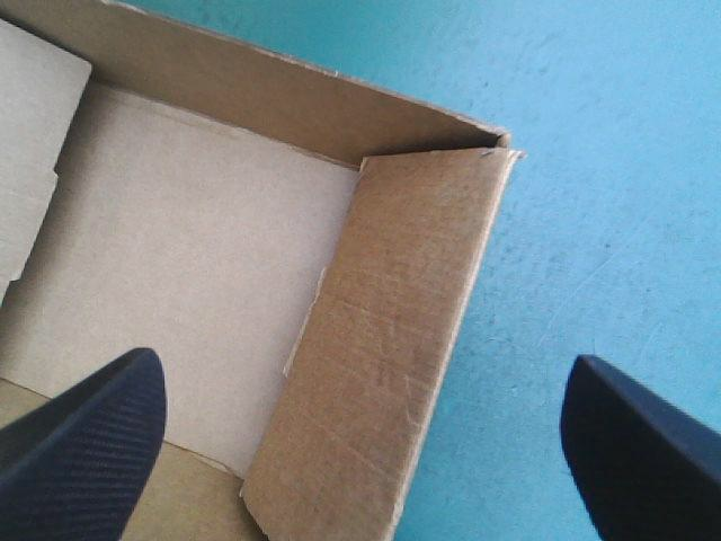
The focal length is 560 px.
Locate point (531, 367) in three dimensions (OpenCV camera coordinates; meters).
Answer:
(0.092, 0.066, 0.300)

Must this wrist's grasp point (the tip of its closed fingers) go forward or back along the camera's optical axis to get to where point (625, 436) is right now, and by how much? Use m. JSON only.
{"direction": "back", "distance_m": 0.025}

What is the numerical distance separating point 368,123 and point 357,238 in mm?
57

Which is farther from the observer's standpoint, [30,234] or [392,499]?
[30,234]

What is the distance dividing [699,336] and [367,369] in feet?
0.624

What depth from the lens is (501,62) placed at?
319mm

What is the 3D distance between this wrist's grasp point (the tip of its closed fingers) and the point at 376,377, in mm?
98

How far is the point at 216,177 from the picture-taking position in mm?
318

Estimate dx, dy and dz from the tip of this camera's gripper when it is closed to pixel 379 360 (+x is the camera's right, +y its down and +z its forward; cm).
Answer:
(0.7, 1.4, 9.8)

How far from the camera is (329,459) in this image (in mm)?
224

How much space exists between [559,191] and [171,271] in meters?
0.220

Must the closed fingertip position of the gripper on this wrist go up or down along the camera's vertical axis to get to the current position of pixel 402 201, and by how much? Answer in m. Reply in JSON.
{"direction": "up", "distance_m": 0.051}

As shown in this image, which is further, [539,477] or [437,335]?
[539,477]

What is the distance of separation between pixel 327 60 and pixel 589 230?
177 mm

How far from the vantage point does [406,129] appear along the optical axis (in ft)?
0.779

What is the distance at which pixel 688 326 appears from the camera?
29.8cm

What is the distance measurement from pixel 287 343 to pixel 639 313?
0.190 meters

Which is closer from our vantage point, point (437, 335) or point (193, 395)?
point (437, 335)

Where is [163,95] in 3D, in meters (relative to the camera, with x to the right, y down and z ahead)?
(-0.108, -0.083, 0.311)

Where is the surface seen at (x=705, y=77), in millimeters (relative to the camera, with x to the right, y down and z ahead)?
(192, -93, 311)

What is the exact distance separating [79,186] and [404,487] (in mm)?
249

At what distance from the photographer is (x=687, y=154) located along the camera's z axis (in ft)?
1.009

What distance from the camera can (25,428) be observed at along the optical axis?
0.085 meters

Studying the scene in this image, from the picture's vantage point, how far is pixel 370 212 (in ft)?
0.886

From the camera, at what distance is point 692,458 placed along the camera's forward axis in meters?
0.080
